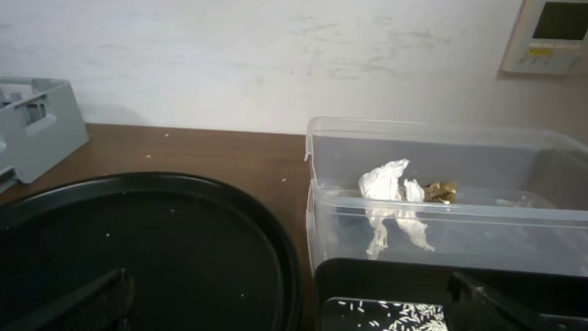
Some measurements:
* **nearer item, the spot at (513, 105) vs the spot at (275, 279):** spot at (275, 279)
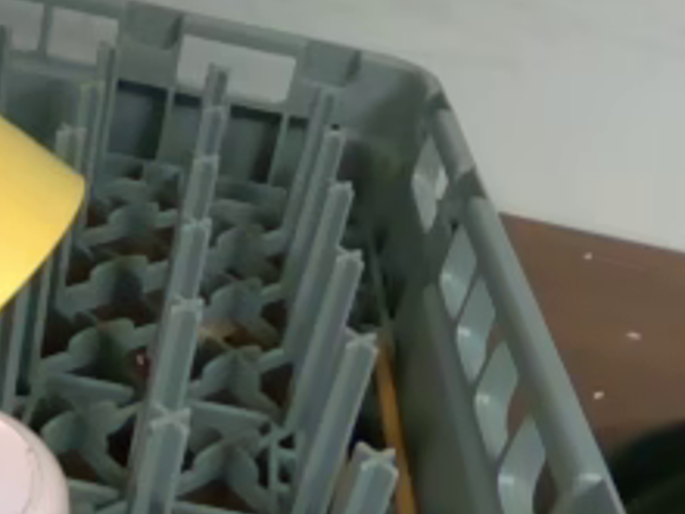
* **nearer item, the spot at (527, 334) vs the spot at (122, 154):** spot at (527, 334)
